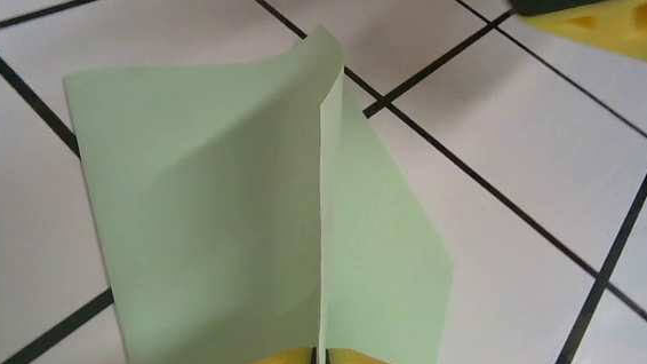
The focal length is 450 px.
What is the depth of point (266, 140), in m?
0.149
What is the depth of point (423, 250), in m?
0.142
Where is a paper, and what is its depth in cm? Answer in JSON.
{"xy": [262, 223], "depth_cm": 13.1}
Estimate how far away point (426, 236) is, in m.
0.145
